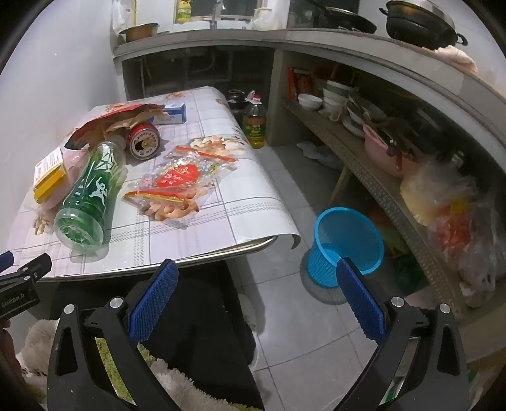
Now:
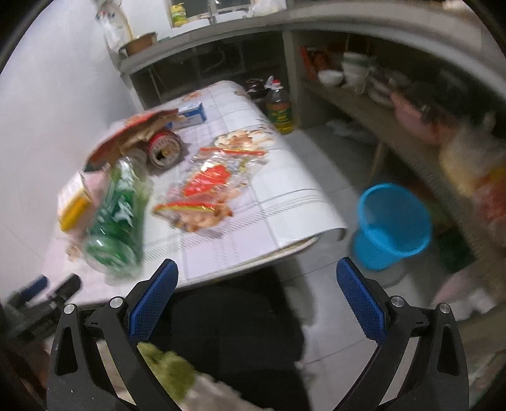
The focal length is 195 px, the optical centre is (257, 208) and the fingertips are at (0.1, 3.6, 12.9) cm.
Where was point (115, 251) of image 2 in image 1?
[87, 228]
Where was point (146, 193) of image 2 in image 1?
[120, 179]
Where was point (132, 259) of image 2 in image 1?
[101, 239]
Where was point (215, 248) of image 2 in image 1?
[179, 237]
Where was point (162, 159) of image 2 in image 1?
[140, 150]
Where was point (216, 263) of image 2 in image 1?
[178, 251]
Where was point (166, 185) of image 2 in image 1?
[140, 175]
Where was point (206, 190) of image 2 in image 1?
[177, 185]
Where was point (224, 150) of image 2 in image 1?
[198, 151]
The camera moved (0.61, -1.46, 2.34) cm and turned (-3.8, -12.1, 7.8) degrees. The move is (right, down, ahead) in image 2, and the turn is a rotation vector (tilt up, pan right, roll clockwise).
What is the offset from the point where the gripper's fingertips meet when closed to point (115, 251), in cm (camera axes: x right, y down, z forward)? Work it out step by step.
In image 1: (87, 228)
Lens distortion: too large to triangulate
Estimated depth ≈ 16.4 cm
Right of the camera ≈ -15.2 cm
Down from the camera ≈ 4.7 cm
Offset = (right, down, depth) - fingertips = (-15.2, 4.7, 16.4) - (0.1, 3.6, 12.9) = (-15.3, 1.1, 3.5) cm
Is that point where the fingertips would close? no
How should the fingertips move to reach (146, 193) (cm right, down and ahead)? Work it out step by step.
In image 1: (120, 179)
Lens distortion: too large to triangulate
Estimated depth ≈ 26.6 cm
Right of the camera ≈ -17.3 cm
Down from the camera ≈ -2.3 cm
Offset = (right, down, depth) - fingertips = (-17.3, -2.3, 26.6) - (0.1, 3.6, 12.9) = (-17.4, -5.9, 13.7) cm
Is that point where the fingertips would close? no
